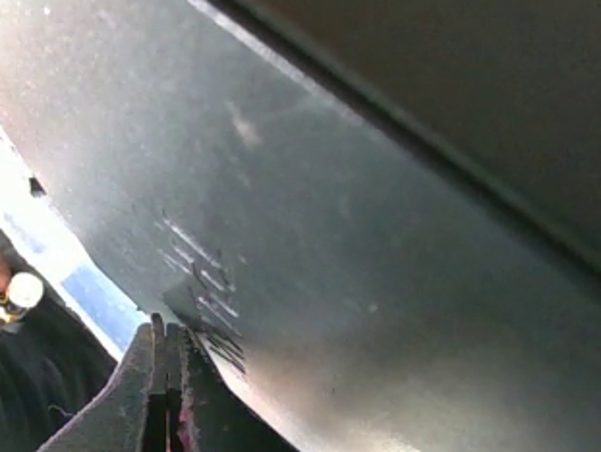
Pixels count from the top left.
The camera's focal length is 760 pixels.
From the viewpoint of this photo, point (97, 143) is 2.9 inches away.
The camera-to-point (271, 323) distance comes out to 3.2 inches.
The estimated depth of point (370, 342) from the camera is 2.3 inches.
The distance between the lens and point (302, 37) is 1.3 inches.
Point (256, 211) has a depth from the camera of 2.1 inches.
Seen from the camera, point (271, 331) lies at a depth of 3.3 inches.
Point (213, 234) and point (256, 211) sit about 0.6 inches from each other.
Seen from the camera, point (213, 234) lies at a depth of 2.7 inches.
